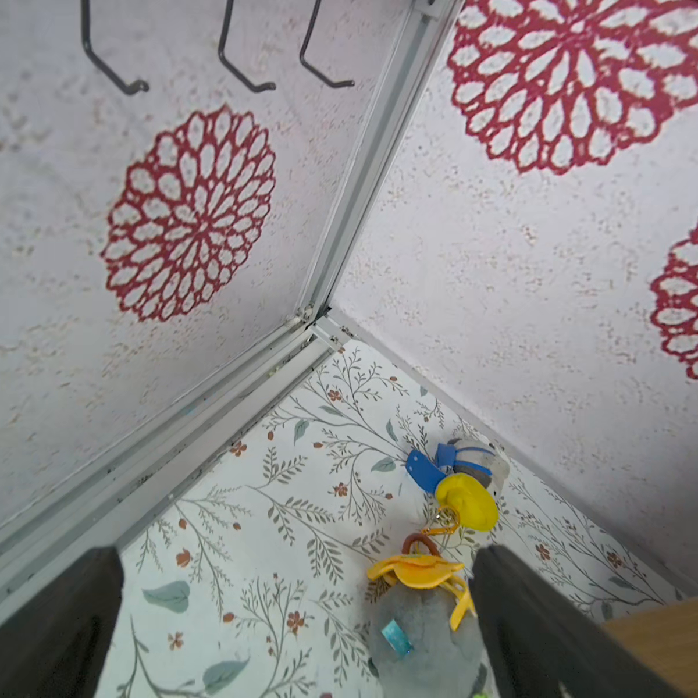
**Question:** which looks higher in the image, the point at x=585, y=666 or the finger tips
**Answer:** the finger tips

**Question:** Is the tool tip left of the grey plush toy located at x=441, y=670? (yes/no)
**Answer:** yes

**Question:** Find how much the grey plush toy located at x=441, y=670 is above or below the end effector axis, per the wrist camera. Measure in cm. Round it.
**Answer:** down: 19 centimeters

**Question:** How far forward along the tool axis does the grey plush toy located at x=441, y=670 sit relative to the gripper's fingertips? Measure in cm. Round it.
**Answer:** 7 centimeters

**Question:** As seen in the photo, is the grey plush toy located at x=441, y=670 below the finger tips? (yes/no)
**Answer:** yes

